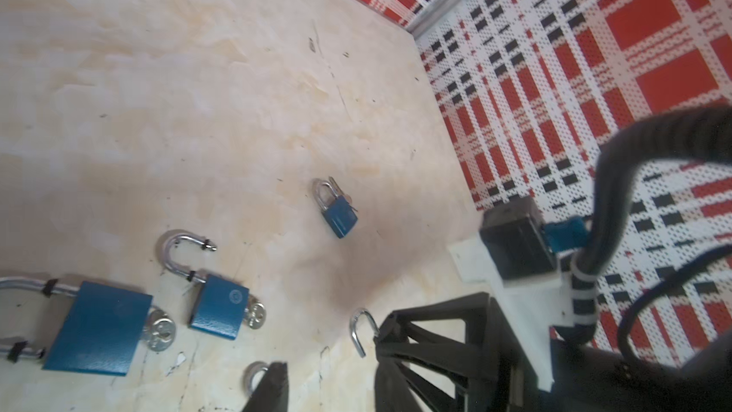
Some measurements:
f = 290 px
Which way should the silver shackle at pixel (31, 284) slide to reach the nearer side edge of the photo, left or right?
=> left
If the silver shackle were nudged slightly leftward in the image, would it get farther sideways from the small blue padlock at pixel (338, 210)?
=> yes
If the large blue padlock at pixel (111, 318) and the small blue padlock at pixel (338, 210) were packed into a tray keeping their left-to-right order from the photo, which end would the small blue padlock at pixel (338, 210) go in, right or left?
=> right
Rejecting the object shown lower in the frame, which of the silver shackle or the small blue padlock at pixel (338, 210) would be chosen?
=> the small blue padlock
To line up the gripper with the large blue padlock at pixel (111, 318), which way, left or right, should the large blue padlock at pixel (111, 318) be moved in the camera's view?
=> right
